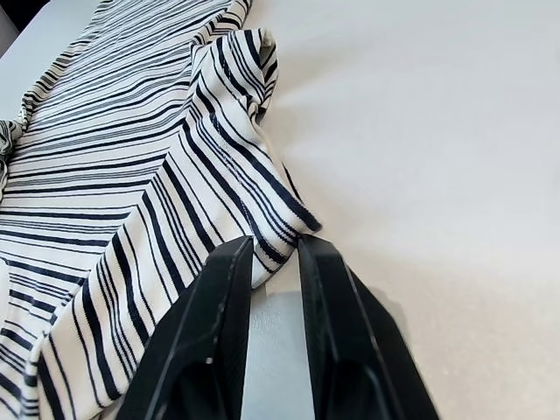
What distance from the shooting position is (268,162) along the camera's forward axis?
0.13m

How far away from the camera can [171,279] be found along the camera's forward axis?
13.0cm

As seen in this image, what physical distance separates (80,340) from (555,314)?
195 mm

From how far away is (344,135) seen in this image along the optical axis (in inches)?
4.90

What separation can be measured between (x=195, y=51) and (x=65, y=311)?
0.19 metres

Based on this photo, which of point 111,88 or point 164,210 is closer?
point 164,210

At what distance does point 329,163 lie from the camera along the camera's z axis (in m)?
0.12

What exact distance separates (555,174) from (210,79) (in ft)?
0.57

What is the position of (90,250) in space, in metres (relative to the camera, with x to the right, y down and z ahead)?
(-0.121, 0.017, 0.171)

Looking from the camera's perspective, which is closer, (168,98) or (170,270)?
(170,270)

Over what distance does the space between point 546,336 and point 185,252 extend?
139 mm

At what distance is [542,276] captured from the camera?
0.08 metres

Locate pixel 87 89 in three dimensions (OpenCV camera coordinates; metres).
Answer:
(-0.200, -0.141, 0.276)

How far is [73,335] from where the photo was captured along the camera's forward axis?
0.455ft

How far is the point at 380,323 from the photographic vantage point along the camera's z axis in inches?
2.37

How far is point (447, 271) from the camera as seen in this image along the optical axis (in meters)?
0.09

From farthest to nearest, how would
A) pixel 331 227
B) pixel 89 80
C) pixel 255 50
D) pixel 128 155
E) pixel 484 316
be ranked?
1. pixel 89 80
2. pixel 128 155
3. pixel 255 50
4. pixel 331 227
5. pixel 484 316

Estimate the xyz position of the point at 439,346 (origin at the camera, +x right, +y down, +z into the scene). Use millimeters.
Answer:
(51, 39, 84)

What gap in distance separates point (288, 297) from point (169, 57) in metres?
0.22

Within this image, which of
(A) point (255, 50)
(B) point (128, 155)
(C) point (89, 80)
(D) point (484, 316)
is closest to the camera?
(D) point (484, 316)

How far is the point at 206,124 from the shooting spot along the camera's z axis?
16.0cm

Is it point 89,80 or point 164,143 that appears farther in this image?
point 89,80

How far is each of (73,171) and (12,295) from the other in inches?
4.02
